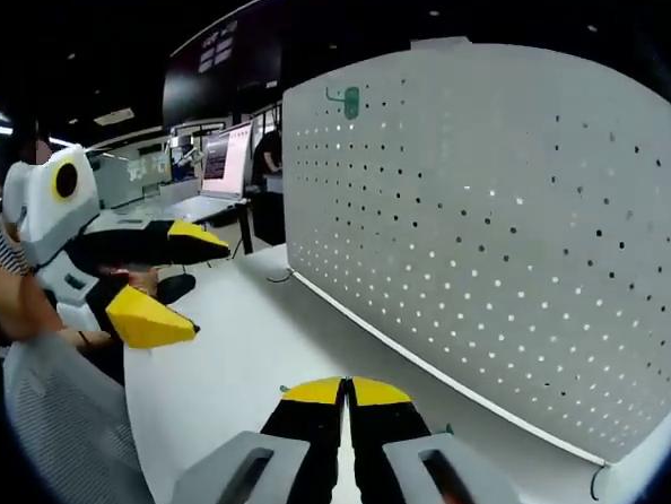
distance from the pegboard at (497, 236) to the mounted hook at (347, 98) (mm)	240
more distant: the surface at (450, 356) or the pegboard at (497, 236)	surface at (450, 356)
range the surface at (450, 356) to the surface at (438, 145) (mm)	232
